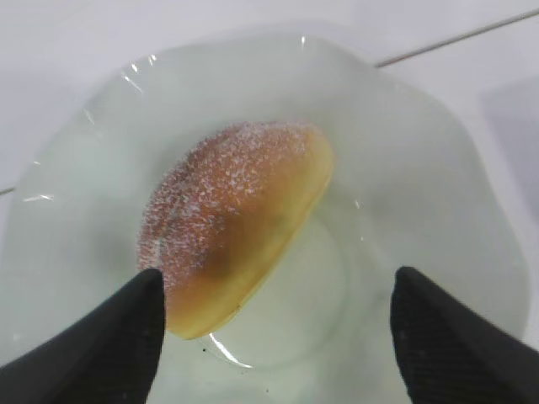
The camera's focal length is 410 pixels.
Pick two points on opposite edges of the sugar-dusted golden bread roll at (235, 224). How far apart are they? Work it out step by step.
Actual span ≈ 6.2 cm
Endpoints: (167, 175), (280, 256)
Apparent span = √((280 - 167)² + (256 - 175)²) = 139 px
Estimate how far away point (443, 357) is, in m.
0.09
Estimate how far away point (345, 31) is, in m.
0.25
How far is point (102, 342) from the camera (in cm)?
8.0
